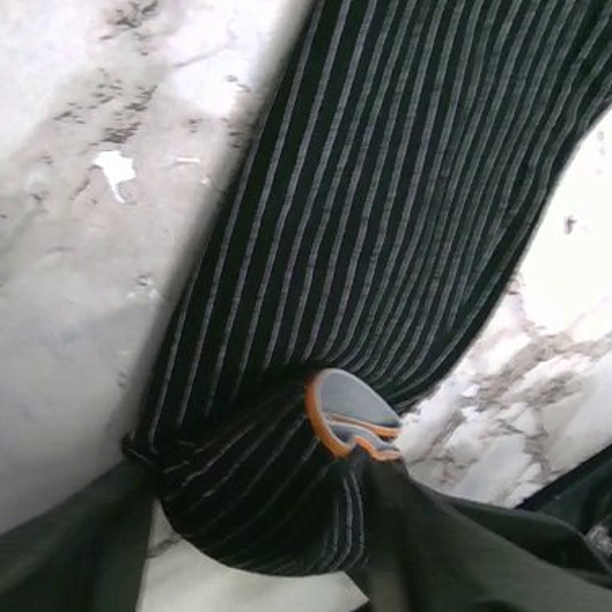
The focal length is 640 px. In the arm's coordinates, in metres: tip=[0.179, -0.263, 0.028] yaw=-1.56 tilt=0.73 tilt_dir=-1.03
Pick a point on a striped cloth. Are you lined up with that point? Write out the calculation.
Striped cloth: at (425, 124)
Going straight down, the gripper lands at: (254, 474)
Error right in the image ≈ 0.057 m
Error up in the image ≈ 0.070 m
Image right, in the arm's axes = (cos(yaw), sin(yaw)) = (cos(-1.56), sin(-1.56)) = (0.011, -1.000)
Image up, in the arm's axes = (-sin(yaw), cos(yaw)) = (1.000, 0.011)
Move = error right · image right + error up · image up = 0.057 · (0.011, -1.000) + 0.070 · (1.000, 0.011) = (0.071, -0.056) m
New position = tip + move = (0.179, -0.263) + (0.071, -0.056) = (0.250, -0.319) m
Distance to move = √(0.071² + (-0.056)²) = 0.090 m
Lined up (within 0.02 m)? 0.090 ≥ 0.02, so no
